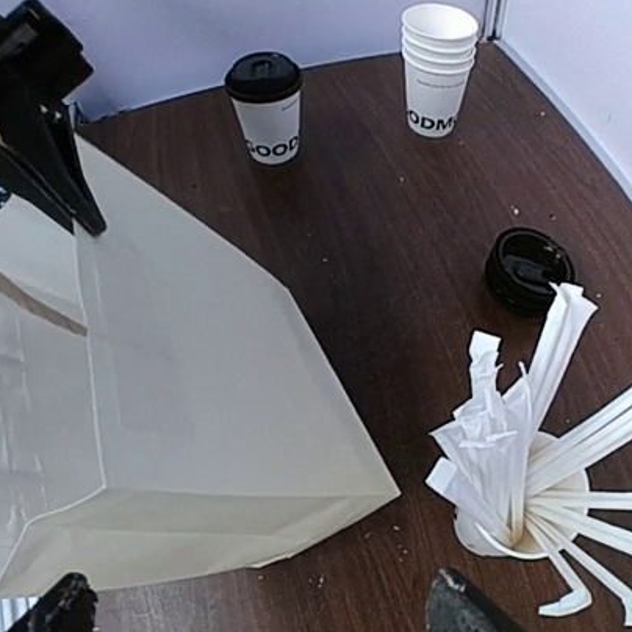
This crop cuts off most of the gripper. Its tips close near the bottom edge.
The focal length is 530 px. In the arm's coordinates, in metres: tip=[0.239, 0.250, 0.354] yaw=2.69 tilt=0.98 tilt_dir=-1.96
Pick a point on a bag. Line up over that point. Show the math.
Bag: at (188, 440)
Where the gripper would land: (308, 615)
Offset right in the image ≈ -0.036 m
Offset up in the image ≈ 0.066 m
Image right, in the arm's axes = (cos(yaw), sin(yaw)) = (cos(2.69), sin(2.69)) = (-0.900, 0.436)
Image up, in the arm's axes = (-sin(yaw), cos(yaw)) = (-0.436, -0.900)
Move = offset right × image right + offset up × image up = -0.036 × (-0.900, 0.436) + 0.066 × (-0.436, -0.900) = (0.004, -0.075) m
New position = tip + move = (0.239, 0.250) + (0.004, -0.075) = (0.243, 0.175) m
Distance to move = √(0.004² + (-0.075)²) = 0.075 m
Lined up to begin with (within 0.02 m)? 0.075 ≥ 0.02, so no
